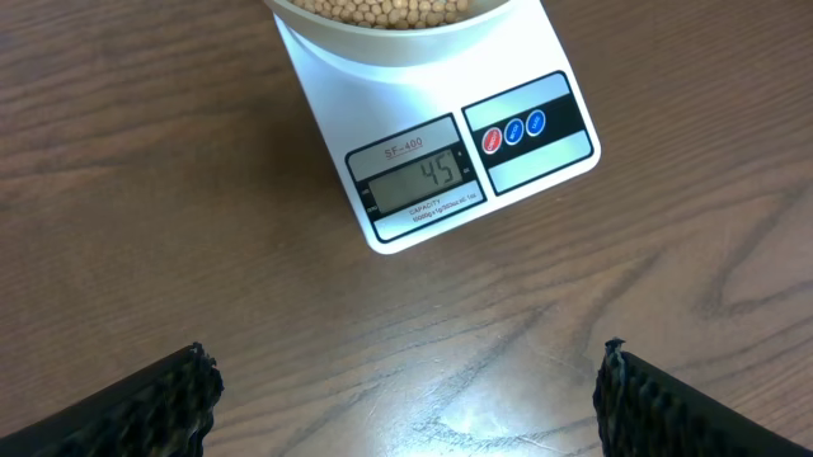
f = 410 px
Is the scale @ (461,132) leftwards compared to the claw? (yes/no)
no
how far is the scale in front of gripper along the direction its pointing
Report lengths in inches. Reply in plain English.
6.6 inches more.
